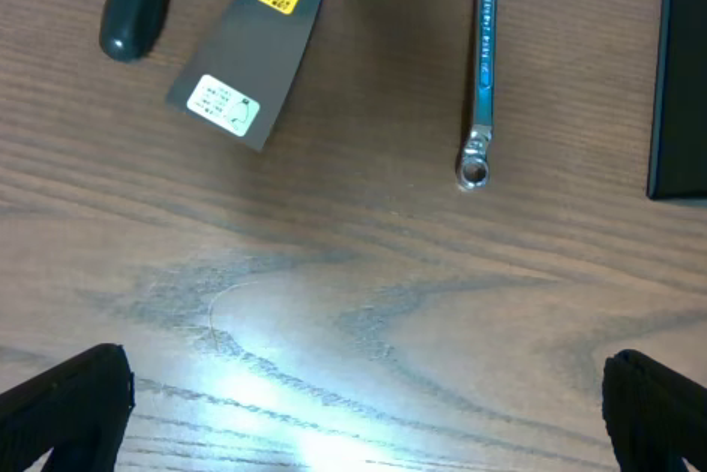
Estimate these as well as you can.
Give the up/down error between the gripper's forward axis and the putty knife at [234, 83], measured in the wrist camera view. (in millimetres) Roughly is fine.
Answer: 22 up
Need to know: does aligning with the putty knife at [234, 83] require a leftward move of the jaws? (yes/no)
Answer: Yes
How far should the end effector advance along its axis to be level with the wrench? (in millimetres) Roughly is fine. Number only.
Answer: 153
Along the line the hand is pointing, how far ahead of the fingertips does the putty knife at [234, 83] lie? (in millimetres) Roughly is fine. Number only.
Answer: 158
